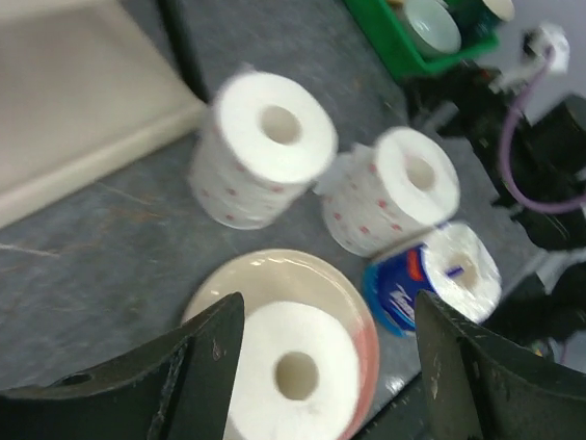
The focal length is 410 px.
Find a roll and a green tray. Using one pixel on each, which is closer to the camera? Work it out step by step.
Roll: pixel (268, 135), depth ~ 35.9 cm
Green tray: pixel (374, 16), depth ~ 57.5 cm
Compare the depths: 35.9 < 57.5
Answer: roll
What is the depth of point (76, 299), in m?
0.336
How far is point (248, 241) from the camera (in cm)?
42.8
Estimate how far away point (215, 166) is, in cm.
33.4
